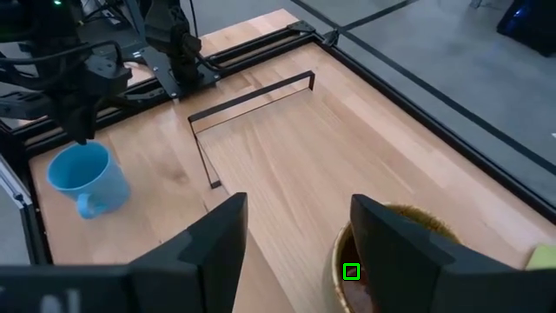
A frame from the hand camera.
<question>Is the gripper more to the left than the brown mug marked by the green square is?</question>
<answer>yep</answer>
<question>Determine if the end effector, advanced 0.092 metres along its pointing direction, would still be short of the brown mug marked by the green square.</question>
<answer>yep</answer>
